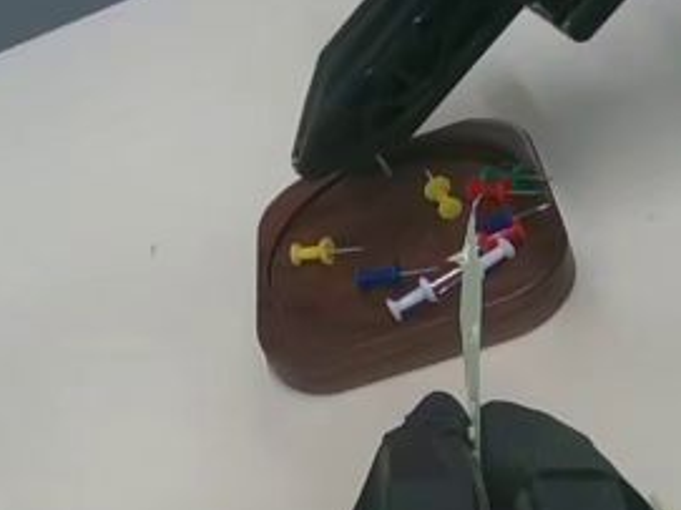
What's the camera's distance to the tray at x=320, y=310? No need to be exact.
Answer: Its depth is about 11 inches.
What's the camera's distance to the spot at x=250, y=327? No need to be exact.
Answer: Its depth is about 12 inches.
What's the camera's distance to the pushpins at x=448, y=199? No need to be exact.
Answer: Its depth is about 11 inches.
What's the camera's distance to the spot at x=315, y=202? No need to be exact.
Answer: Its depth is about 12 inches.
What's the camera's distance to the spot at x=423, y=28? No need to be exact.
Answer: Its depth is about 9 inches.
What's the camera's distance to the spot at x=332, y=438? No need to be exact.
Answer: Its depth is about 10 inches.
